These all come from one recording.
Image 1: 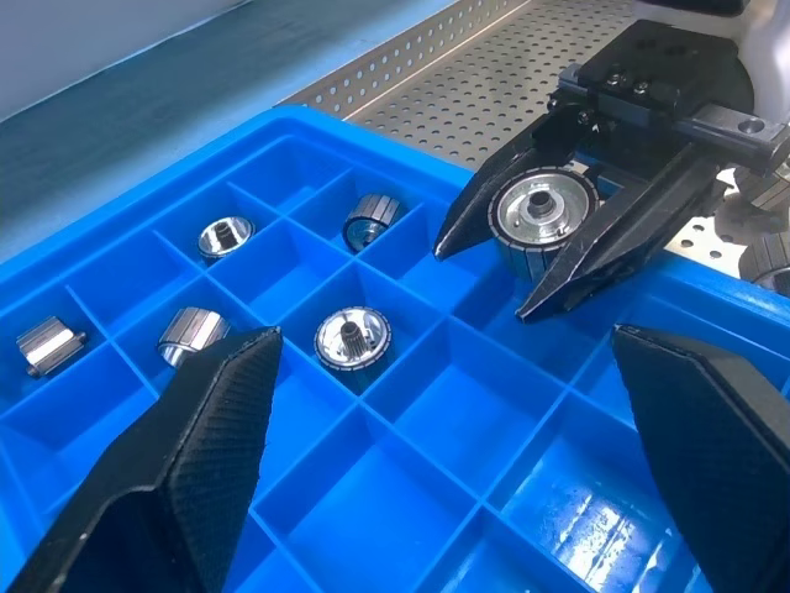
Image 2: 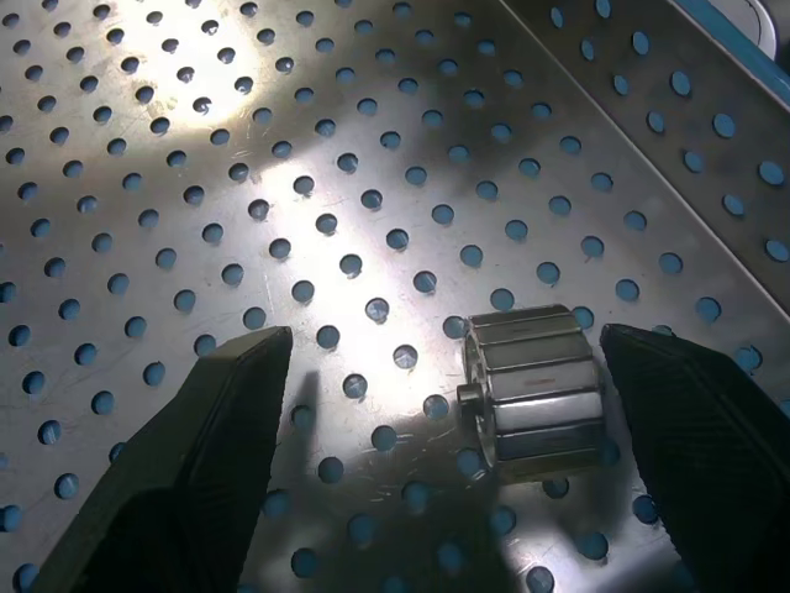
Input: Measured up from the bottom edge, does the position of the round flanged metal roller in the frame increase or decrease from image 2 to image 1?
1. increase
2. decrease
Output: 1
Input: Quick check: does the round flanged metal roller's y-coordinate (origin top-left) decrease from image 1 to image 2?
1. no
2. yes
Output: 1
